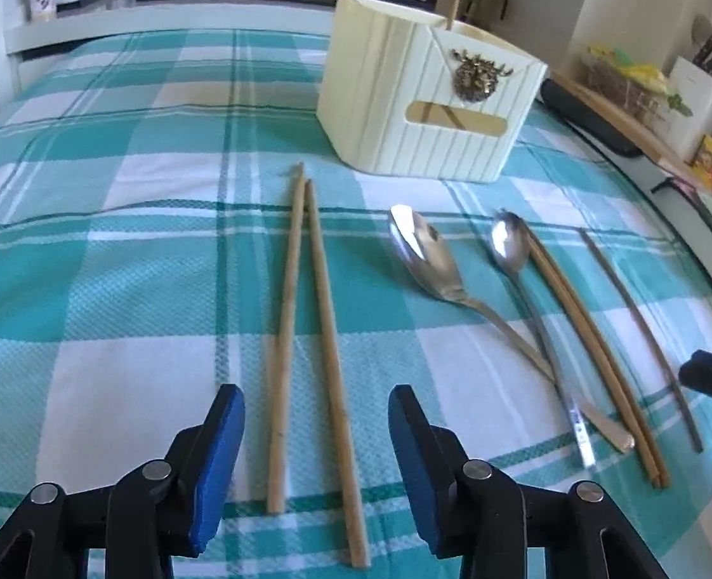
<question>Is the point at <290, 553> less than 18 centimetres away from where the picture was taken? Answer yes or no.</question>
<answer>yes</answer>
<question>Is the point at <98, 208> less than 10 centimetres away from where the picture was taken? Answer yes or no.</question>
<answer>no</answer>
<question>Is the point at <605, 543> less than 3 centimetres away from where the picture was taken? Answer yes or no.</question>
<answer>no</answer>
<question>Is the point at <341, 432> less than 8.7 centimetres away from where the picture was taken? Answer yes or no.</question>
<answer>no</answer>
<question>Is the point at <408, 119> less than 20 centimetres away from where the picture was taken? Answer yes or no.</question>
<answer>no</answer>
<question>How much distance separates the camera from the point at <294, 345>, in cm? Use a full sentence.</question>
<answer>The scene depth at the point at <294, 345> is 17.6 centimetres.</answer>
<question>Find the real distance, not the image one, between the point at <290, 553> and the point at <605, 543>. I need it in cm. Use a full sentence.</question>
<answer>The point at <605, 543> lies at a distance from the point at <290, 553> of about 10.4 centimetres.</answer>
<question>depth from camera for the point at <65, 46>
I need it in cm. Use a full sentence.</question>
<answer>The z-distance from the camera to the point at <65, 46> is 45.4 centimetres.</answer>
